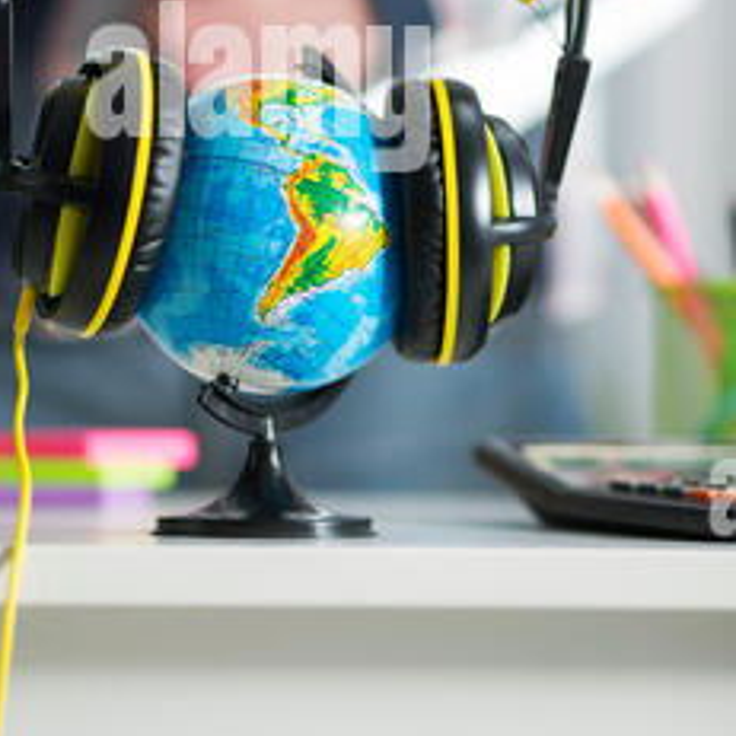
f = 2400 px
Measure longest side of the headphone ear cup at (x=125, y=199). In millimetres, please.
87 millimetres
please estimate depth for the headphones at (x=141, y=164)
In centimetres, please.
72.6 centimetres
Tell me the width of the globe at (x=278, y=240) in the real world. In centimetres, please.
9.9 centimetres
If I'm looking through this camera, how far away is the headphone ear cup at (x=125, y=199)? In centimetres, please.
72.4 centimetres
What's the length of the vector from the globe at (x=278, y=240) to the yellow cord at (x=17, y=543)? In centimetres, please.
12.2 centimetres
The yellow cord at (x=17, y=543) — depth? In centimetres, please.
70.8 centimetres
